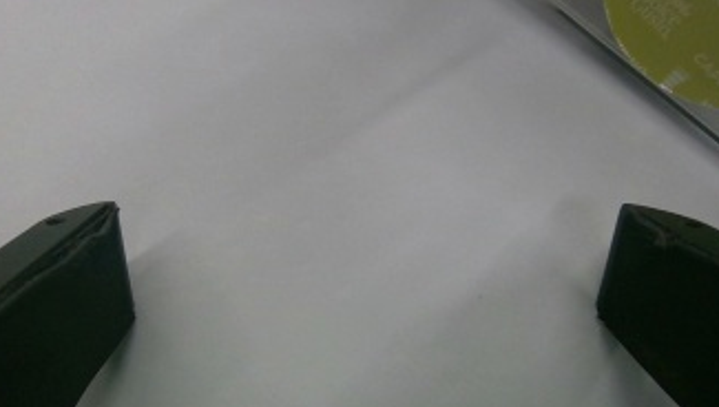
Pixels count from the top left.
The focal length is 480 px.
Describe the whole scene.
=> Two black gripper fingers reach in from the left and right edges over a plain, pale surface with soft shadows. In the top right corner, a round yellow-green item with pale printing is partly visible, next to a grey, straight-edged object. The space between the fingers is empty.
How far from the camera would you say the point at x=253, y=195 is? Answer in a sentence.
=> It's about 10.7 centimetres away.
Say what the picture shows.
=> The picture shows an open black gripper above a pale surface, with part of a round, printed yellow-green item in the top right corner.
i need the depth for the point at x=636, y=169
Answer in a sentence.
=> The point at x=636, y=169 sits about 11.4 centimetres away.
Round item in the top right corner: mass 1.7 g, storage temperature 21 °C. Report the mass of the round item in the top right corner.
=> The round item has a mass of 1.7 g.
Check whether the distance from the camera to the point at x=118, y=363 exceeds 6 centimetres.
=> yep
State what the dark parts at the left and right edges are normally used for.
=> Gripping and holding objects
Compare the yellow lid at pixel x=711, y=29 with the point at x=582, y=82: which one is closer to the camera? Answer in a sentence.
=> The yellow lid at pixel x=711, y=29 is closer.
